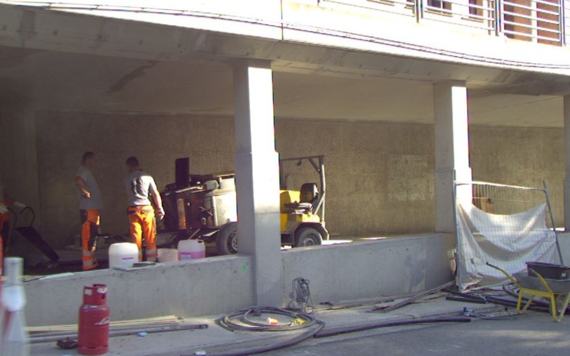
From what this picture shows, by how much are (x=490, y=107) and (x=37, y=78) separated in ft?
39.1

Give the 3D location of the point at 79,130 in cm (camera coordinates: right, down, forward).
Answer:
(-413, -93, 1032)

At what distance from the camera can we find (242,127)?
7137 mm

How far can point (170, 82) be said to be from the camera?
351 inches

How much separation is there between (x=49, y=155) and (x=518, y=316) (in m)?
8.38

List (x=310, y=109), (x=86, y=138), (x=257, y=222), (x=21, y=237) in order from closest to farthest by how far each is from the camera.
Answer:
(x=257, y=222)
(x=21, y=237)
(x=86, y=138)
(x=310, y=109)

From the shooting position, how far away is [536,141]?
65.0ft

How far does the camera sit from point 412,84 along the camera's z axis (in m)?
10.9

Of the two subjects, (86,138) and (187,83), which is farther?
(86,138)

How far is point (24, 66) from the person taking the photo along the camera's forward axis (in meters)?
7.19

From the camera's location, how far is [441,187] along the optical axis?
971cm

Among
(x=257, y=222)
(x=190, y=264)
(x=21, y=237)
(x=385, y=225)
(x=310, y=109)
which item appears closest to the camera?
(x=190, y=264)

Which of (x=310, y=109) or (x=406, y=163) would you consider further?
(x=406, y=163)

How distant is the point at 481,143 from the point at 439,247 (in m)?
9.66

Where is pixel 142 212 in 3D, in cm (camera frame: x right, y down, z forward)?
(-225, 52, 811)

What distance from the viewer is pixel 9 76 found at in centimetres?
758

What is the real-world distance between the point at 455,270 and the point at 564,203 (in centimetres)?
459

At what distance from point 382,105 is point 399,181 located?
3128mm

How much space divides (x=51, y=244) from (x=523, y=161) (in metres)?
15.8

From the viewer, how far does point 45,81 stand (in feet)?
26.4

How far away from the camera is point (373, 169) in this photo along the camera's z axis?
1523cm

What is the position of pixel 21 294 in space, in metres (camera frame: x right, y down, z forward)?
(-2.77, 1.17, 5.23)

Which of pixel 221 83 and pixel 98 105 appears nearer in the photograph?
pixel 221 83
